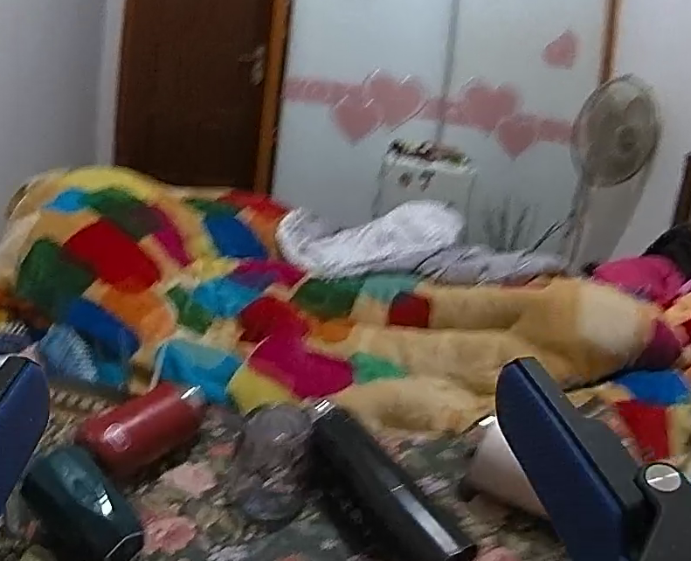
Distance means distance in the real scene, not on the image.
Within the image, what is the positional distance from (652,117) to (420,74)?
3.248ft

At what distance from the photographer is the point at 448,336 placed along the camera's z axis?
87.8 centimetres

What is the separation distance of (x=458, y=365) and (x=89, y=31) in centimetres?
247.8

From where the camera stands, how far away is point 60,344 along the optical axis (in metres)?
0.698

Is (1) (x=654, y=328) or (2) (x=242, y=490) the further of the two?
(1) (x=654, y=328)

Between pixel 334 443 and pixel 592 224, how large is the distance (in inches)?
88.62

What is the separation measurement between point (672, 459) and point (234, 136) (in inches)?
100.55

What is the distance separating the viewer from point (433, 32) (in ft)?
6.831

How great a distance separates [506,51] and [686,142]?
0.887 metres

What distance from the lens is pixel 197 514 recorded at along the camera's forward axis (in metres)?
0.414

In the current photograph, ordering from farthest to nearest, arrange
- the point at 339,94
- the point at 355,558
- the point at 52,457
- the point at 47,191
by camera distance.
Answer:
the point at 339,94, the point at 47,191, the point at 355,558, the point at 52,457

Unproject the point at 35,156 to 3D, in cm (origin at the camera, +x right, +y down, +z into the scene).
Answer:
(-132.5, -50.8, 199.0)

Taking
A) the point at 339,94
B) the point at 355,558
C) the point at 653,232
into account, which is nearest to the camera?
the point at 355,558

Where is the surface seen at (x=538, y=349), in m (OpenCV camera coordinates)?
(0.321, 0.120, 0.852)

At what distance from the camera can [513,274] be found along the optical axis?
3.249 feet

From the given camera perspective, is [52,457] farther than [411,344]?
No

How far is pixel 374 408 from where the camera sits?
0.713 m

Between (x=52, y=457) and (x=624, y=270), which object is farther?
(x=624, y=270)

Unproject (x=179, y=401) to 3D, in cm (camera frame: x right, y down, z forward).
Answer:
(-14.9, 11.4, 47.0)

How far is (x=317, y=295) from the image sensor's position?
3.246 feet

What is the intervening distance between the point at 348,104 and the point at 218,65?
886mm

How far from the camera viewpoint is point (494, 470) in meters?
0.445

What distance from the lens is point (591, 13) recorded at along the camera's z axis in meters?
2.054
